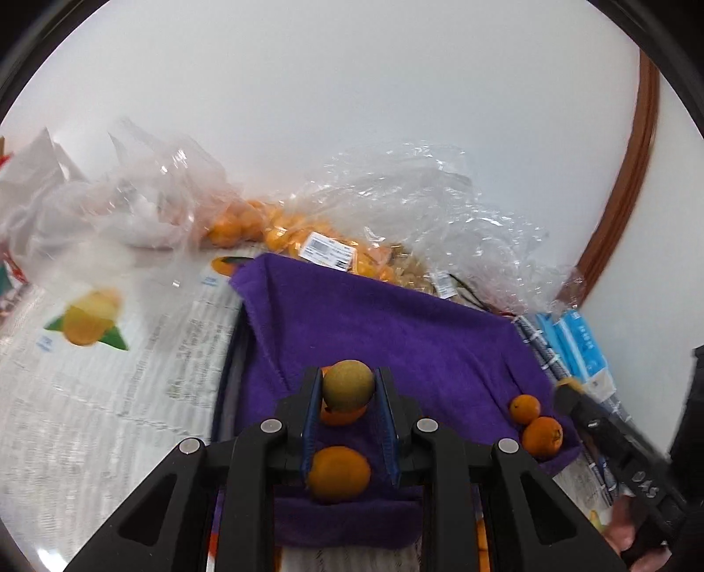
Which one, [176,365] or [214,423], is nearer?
[214,423]

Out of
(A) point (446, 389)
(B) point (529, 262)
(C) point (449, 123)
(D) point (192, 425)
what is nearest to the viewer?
(D) point (192, 425)

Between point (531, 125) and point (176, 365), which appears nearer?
point (176, 365)

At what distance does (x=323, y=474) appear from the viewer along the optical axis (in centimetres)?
11.3

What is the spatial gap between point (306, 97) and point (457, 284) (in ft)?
1.093

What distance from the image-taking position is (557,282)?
515 mm

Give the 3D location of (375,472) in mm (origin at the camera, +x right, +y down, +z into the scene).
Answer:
(18, 105, 146)

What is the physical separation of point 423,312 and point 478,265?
195mm

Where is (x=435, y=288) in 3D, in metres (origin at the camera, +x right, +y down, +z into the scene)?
(0.110, -0.021, 0.329)

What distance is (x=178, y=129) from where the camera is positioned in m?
0.269

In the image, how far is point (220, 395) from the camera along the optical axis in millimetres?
126

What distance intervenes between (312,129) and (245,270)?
9.29 inches

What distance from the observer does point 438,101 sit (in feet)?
0.980

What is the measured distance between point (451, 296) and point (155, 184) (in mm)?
344

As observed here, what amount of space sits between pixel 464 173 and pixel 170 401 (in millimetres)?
470

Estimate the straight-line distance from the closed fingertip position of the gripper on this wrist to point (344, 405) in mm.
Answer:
24

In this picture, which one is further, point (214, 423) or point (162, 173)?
point (162, 173)

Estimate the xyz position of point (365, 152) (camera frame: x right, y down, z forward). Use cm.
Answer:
(2.6, -21.4, 33.8)

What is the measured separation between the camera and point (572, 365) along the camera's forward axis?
1.019ft

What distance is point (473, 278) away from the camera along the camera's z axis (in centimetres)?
37.3

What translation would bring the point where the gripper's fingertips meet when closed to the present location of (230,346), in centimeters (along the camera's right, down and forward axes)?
(-6.9, -1.0, 1.9)

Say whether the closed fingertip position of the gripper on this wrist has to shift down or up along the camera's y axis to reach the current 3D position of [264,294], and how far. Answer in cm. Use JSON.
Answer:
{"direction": "up", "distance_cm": 4.3}

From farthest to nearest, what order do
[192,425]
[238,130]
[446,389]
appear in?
[238,130] → [446,389] → [192,425]

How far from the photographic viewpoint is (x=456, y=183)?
375 mm

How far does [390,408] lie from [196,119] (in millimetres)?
413

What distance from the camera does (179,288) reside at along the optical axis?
21.0cm

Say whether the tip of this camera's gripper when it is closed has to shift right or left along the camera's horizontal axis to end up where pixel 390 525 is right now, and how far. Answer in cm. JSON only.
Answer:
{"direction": "right", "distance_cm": 2.1}
